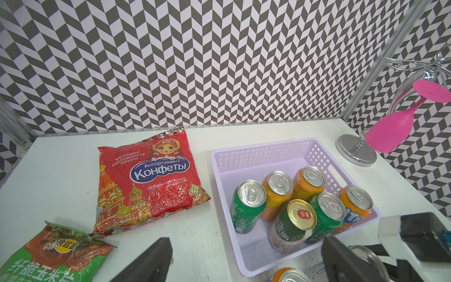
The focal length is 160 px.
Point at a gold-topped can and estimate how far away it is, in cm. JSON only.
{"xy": [295, 221], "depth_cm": 28.3}
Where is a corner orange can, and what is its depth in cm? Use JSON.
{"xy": [354, 197], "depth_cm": 33.2}
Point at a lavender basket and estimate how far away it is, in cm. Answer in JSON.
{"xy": [240, 163], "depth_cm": 46.5}
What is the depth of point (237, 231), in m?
0.348
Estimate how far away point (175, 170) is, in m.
0.376
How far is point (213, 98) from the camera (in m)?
0.543
